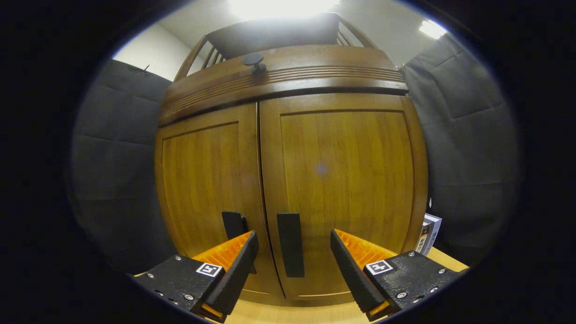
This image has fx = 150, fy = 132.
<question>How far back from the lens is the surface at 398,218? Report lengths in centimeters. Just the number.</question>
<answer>18.0</answer>
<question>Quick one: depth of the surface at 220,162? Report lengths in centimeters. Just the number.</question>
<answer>21.9</answer>
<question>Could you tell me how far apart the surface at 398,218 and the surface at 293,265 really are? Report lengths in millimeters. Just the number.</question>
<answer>187</answer>
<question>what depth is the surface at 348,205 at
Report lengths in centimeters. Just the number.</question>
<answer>19.5</answer>
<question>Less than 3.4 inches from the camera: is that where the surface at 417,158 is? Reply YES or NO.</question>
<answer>NO</answer>
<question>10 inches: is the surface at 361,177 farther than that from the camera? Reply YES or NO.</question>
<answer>NO</answer>
